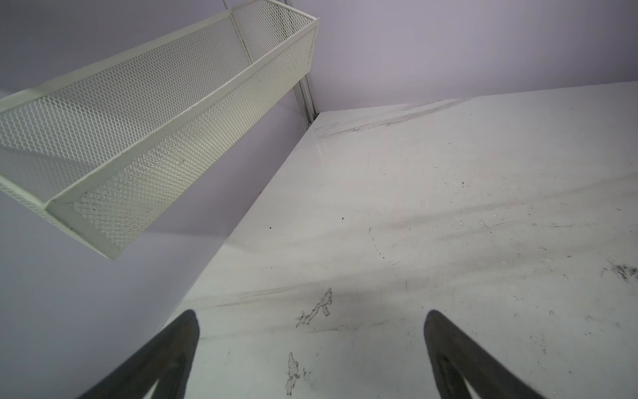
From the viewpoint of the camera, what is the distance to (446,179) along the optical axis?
11.48 inches

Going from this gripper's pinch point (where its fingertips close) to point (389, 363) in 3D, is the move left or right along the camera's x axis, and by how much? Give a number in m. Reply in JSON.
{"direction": "right", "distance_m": 0.062}

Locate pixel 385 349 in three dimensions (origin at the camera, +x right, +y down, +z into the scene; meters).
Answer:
(0.060, 0.119, 0.186)

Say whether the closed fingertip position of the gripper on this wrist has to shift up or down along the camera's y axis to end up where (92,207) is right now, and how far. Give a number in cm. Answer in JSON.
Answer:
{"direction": "up", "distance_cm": 4.5}

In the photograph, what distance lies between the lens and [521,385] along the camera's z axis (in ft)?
0.197

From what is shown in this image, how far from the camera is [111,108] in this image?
223 millimetres

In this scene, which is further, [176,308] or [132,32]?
[176,308]

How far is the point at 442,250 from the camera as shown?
229mm

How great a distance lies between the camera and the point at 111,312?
25.5 centimetres

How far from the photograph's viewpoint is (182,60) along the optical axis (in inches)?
10.66

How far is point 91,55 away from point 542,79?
614 millimetres

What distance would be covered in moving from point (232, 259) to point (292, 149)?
11.12 inches

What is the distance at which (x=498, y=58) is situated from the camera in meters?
0.375

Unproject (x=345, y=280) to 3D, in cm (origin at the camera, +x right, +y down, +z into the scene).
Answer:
(3.4, 8.3, 23.9)

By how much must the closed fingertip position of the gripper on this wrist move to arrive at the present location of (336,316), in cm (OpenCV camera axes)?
(2.3, 5.7, 12.3)

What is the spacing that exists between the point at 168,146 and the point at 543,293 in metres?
0.304

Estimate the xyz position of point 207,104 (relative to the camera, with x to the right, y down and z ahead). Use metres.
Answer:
(-0.081, -0.065, 0.171)

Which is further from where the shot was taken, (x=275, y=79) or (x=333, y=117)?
(x=333, y=117)

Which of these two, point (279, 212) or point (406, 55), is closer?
point (279, 212)

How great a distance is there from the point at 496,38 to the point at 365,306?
441 millimetres

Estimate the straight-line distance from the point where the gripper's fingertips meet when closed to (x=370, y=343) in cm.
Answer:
12.8

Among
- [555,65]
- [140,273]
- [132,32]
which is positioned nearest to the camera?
[132,32]

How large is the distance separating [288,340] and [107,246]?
0.162 meters

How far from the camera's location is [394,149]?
0.368m

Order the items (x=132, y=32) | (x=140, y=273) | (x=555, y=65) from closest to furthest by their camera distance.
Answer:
1. (x=132, y=32)
2. (x=140, y=273)
3. (x=555, y=65)

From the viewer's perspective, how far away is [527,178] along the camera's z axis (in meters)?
0.257
